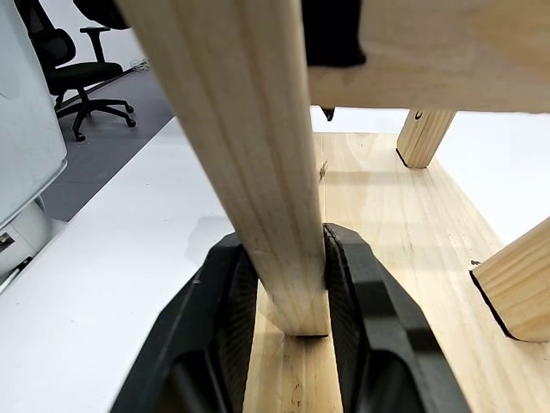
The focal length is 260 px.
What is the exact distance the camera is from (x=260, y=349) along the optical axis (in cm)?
12.1

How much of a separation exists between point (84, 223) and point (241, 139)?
224mm

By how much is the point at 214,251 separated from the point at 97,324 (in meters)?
0.13

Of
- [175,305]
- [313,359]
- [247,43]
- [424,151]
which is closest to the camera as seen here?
[247,43]

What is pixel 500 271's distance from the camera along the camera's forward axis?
0.442 ft

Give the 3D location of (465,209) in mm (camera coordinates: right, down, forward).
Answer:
(142, -8, 206)

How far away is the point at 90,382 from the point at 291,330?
3.99 inches

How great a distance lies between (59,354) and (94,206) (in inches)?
5.28

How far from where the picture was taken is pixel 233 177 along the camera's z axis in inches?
2.18

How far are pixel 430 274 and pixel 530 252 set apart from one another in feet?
0.16

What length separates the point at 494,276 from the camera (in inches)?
5.43

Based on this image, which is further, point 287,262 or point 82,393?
point 82,393

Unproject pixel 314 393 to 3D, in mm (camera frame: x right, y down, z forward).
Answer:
(13, 72, 108)

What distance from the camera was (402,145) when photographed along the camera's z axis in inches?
10.35

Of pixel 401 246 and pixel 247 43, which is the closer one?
pixel 247 43

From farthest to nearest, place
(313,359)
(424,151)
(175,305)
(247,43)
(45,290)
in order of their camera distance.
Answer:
(424,151)
(45,290)
(313,359)
(175,305)
(247,43)

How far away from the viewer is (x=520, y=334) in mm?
123

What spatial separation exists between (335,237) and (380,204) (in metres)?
0.15

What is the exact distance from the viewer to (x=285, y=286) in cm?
8.4

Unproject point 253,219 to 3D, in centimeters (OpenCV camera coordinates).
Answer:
(-0.7, 0.0, 6.3)

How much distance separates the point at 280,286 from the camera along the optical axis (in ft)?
0.28

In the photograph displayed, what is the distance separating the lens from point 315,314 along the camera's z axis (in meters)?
0.10
